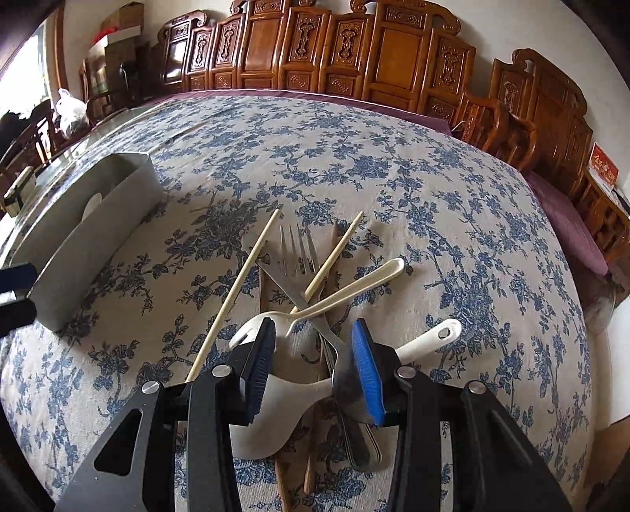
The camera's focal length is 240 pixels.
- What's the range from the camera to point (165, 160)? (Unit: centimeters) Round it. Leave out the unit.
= 29
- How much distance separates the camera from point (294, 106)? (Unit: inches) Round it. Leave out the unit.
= 18
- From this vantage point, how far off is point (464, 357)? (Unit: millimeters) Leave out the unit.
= 143
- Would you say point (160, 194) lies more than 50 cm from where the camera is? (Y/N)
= N
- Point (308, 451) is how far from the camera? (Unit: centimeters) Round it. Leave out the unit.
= 11
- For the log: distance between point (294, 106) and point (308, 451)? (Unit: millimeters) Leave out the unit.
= 566
